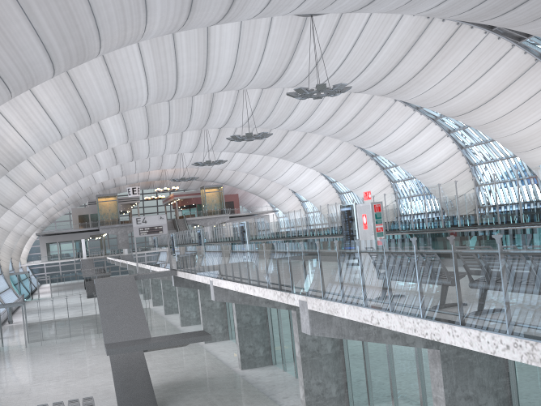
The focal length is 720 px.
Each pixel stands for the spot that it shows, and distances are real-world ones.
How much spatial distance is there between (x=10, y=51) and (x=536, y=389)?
21726 millimetres

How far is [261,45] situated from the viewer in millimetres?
46263

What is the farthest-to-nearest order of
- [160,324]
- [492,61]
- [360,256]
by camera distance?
[160,324], [492,61], [360,256]

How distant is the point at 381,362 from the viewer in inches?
855

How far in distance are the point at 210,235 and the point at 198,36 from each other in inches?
735

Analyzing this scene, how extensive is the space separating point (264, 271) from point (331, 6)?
864 inches

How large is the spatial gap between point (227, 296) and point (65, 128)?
27.0 meters

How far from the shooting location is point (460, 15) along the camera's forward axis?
3854 centimetres

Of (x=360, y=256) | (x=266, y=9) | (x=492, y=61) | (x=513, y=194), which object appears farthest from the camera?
(x=492, y=61)

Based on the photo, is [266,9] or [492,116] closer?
[266,9]

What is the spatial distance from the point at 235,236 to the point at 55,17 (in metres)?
24.2

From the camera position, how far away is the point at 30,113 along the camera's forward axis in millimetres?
43080

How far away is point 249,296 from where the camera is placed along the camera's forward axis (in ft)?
78.5

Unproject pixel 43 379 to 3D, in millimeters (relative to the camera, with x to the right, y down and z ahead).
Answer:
(-11495, 8944, 36346)

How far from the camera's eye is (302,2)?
33.8 metres

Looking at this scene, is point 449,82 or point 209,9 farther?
point 449,82

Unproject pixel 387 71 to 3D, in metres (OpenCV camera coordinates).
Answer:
(8.34, -9.33, 51.24)

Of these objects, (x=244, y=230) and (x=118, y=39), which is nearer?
(x=118, y=39)

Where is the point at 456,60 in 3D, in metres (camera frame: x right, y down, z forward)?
(12.98, -9.94, 50.19)

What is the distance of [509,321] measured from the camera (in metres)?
7.36

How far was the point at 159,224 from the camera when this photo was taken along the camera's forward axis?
33186 millimetres

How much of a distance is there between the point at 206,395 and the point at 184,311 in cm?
2481

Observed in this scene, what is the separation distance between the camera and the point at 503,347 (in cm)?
754
